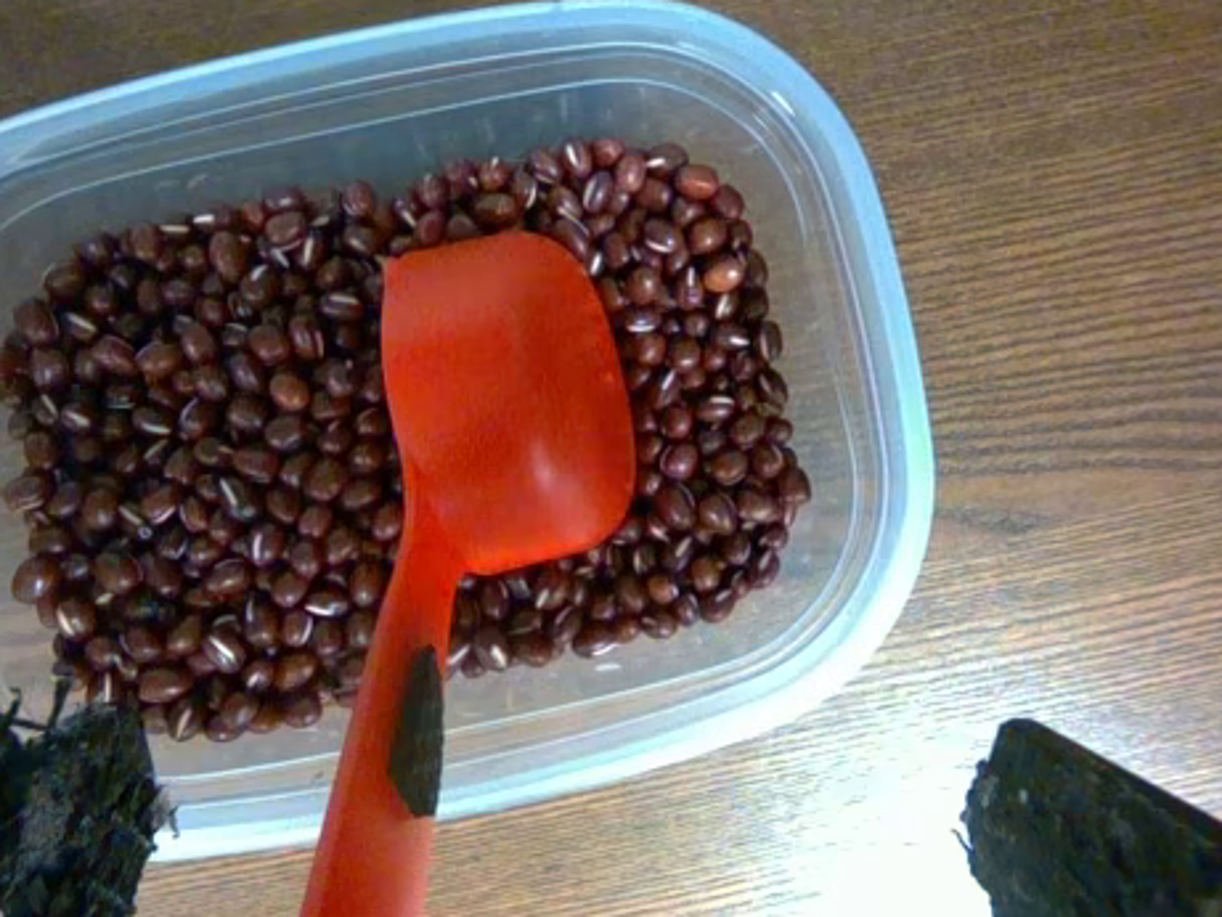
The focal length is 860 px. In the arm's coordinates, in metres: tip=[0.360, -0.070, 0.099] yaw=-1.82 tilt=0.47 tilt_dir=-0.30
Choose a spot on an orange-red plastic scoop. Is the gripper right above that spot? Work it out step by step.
Orange-red plastic scoop: pixel (510, 404)
Spot straight below the gripper: (567, 652)
Offset right in the picture ~ -0.010 m
Offset up in the picture ~ 0.042 m
Picture right, in the arm's axes = (cos(yaw), sin(yaw)) = (cos(-1.82), sin(-1.82)) = (-0.247, -0.969)
Picture up, in the arm's axes = (-sin(yaw), cos(yaw)) = (0.969, -0.247)
Move = offset right * picture right + offset up * picture up = -0.010 * (-0.247, -0.969) + 0.042 * (0.969, -0.247) = (0.043, -0.001) m
Target = tip + move = (0.360, -0.070) + (0.043, -0.001) = (0.403, -0.071) m
Length of the move = sqrt(0.043**2 + (-0.001)**2) = 0.043 m
Lined up (within 0.02 m)? 0.043 >= 0.02, so no
